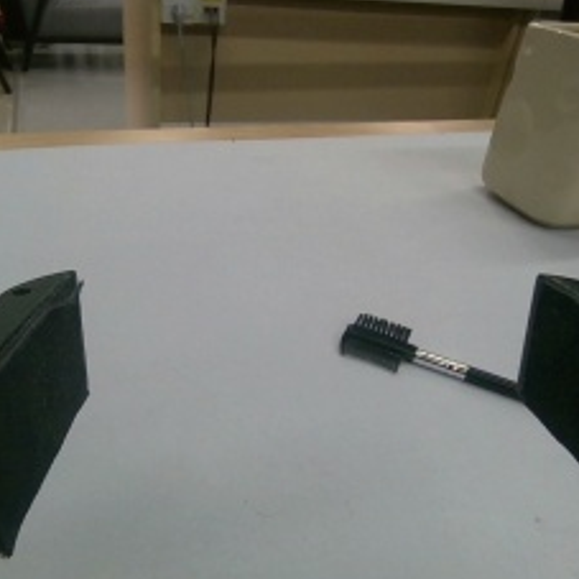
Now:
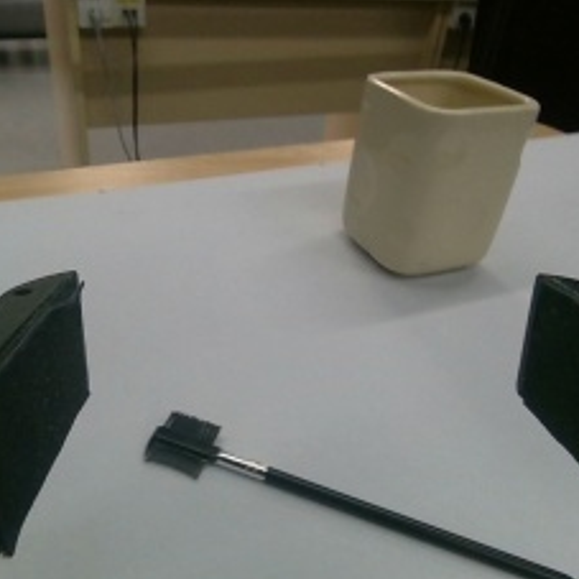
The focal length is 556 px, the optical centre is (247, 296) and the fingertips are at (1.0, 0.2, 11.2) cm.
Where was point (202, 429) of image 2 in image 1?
[394, 330]
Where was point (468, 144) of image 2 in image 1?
out of view
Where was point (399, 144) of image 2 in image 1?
[566, 88]
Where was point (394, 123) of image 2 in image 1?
[563, 66]
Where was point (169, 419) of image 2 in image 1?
[358, 319]
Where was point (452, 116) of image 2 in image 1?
out of view
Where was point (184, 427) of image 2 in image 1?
[376, 326]
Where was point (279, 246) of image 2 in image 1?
[419, 196]
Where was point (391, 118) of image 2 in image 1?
[560, 60]
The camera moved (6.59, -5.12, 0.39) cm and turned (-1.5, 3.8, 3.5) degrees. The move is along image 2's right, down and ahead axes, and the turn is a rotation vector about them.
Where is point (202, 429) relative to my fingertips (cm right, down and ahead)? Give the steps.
Same point in image 1: (394, 330)
Lens distortion: small
With the camera's turn undone = (394, 330) rotated by (1.5, -3.8, -3.5) degrees = (356, 307)
Parallax in x = 356 - 202 = 154 px
Pixels from centre = 356 - 247 = 109 px
Depth = (focal length · move right - pixels from centre · move ahead) / parallax = (556 · 6.59 - 109 · 0.39) / 154 = (3664.04 - 42.51) / 154 = 3621.53 / 154 = 23.5 cm
Right of the camera = (x - centre x) · depth / focal length = (202 - 247) · 23.5 / 556 = -1.9 cm
Down from the camera = (y - centre y) · depth / focal length = (429 - 296) · 23.5 / 556 = 5.6 cm
Offset = (right, down, depth) - fingertips = (-1.9, 5.6, 23.5) - (1.0, 0.2, 11.2) = (-2.9, 5.4, 12.3) cm
Between the fingers? no
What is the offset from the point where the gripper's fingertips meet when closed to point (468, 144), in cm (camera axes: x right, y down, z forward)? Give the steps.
Same point in image 1: out of view, so can't triangulate
Depth by eye ≈ 29.8 cm
Right of the camera = (x - centre x) · depth / focal length = (468 - 247) · 29.8 / 556 = 11.8 cm
Down from the camera = (y - centre y) · depth / focal length = (144 - 296) · 29.8 / 556 = -8.1 cm
Offset = (right, down, depth) - fingertips = (11.8, -8.1, 29.8) - (1.0, 0.2, 11.2) = (10.8, -8.3, 18.6) cm
Between the fingers? no
